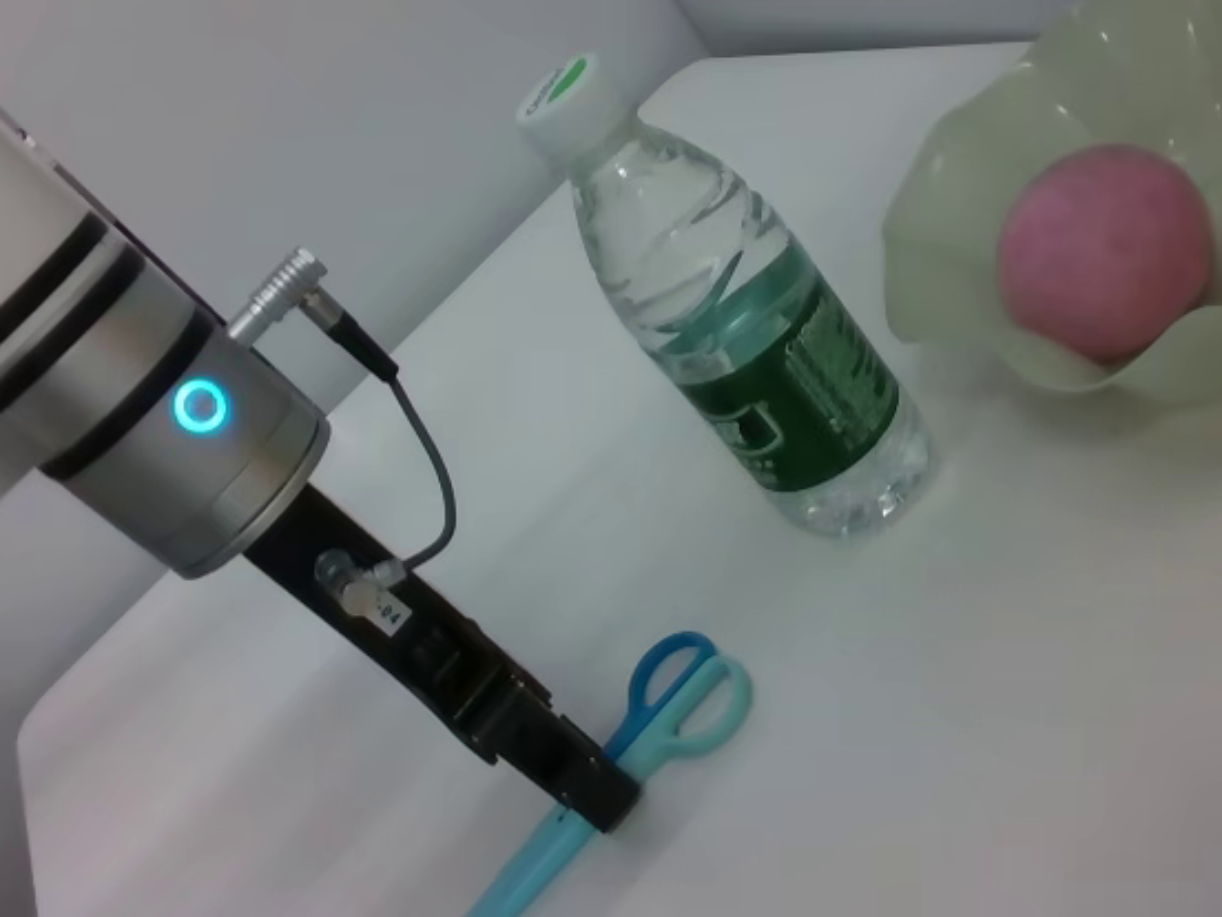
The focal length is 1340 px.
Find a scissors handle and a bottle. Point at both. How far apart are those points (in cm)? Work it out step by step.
Scissors handle: at (660, 740), depth ≈ 42.6 cm
Bottle: at (705, 273), depth ≈ 39.8 cm
Offset across the image ≈ 14.7 cm
Depth offset = 42.6 - 39.8 = 2.8 cm
Straight-line distance = sqrt(offset across the image^2 + depth offset^2) = sqrt(14.7^2 + 2.8^2) = 15.0 cm
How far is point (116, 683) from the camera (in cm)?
74.8
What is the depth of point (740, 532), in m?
0.491
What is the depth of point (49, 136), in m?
0.770
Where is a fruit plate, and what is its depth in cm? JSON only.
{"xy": [1205, 63], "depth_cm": 47.8}
